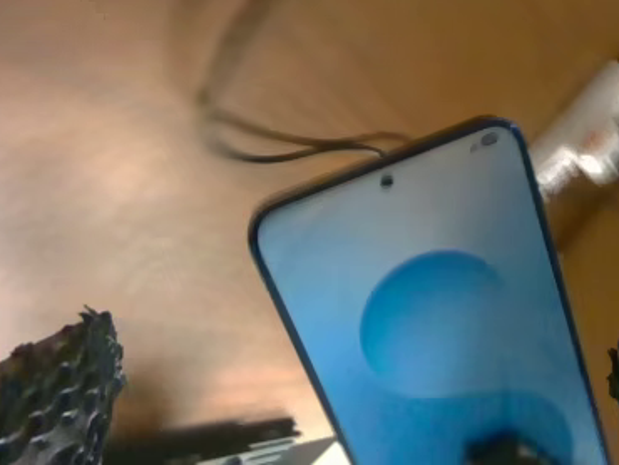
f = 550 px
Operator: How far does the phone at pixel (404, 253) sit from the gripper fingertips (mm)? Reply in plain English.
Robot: The phone at pixel (404, 253) is 49 millimeters away.
